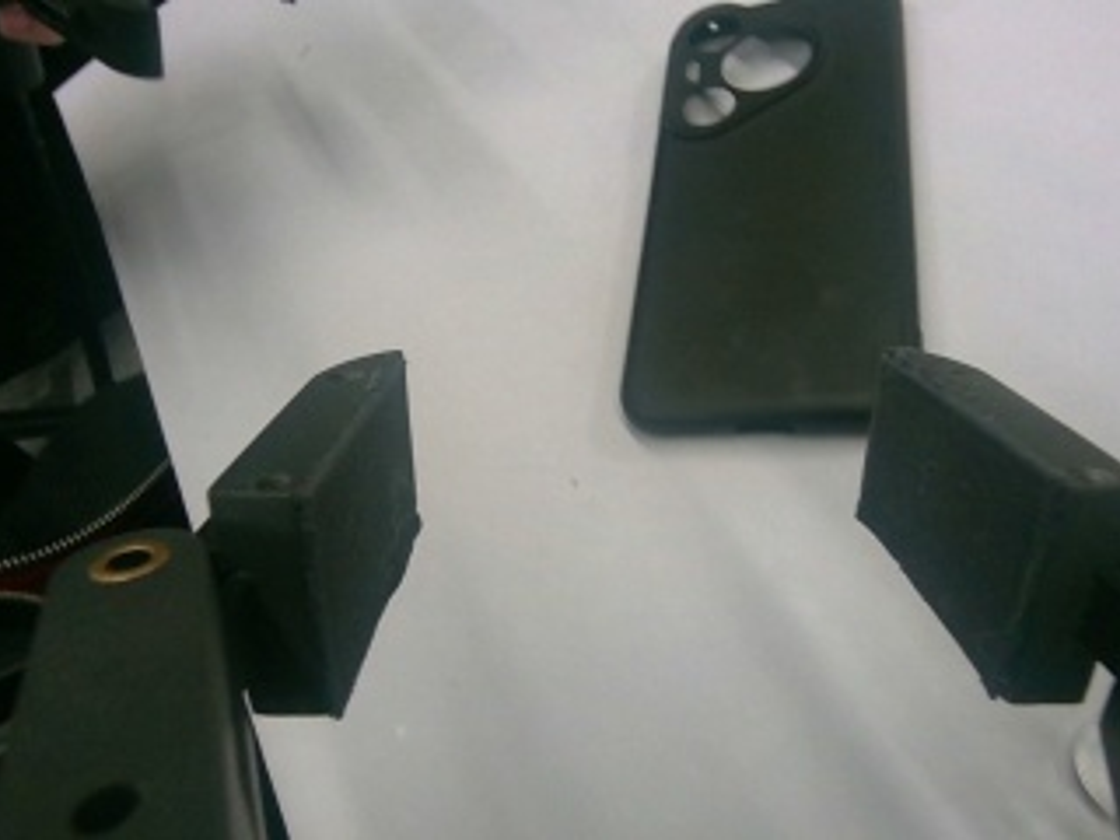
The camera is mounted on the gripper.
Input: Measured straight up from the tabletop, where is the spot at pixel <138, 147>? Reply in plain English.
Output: Relative to the tabletop, the height of the spot at pixel <138, 147> is 0.000 meters.
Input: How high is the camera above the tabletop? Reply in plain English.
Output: The lens's height over the tabletop is 0.182 meters.
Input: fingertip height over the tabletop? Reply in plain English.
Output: The tool tip's height over the tabletop is 0.083 meters.
